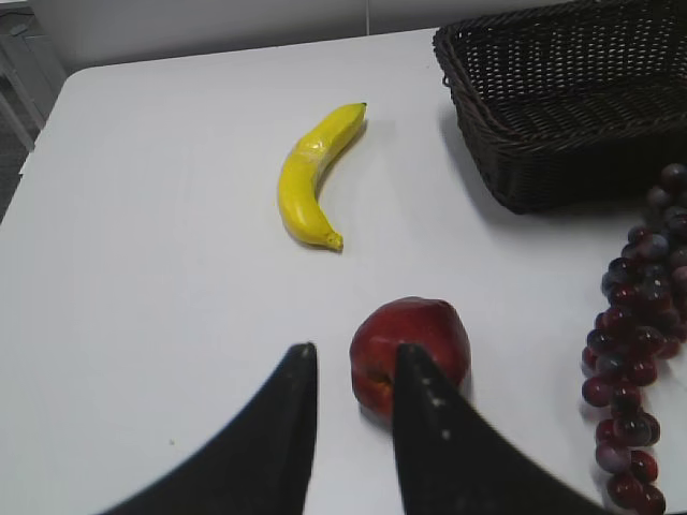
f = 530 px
Looking at this photo, is the smooth dark maroon fruit at pixel (417, 321) farther from the camera than the banana at pixel (310, 177)? -> Nope
When you look at this photo, can you tell me which of the two, the point at (498, 300) or the point at (152, 81), is positioned farther away from the camera that took it? -> Farther: the point at (152, 81)
From this vantage point, how far off is the point at (609, 111)? -> 50.5 cm, roughly.
How far is the point at (152, 326) from me, looking through this camera? -> That's 39.2 cm.
How far does the point at (122, 436) lie from the point of view of this shot? -> Close to 34.1 cm.
Tell me if the point at (347, 106) is beyond 80 cm from the camera. -> Nope
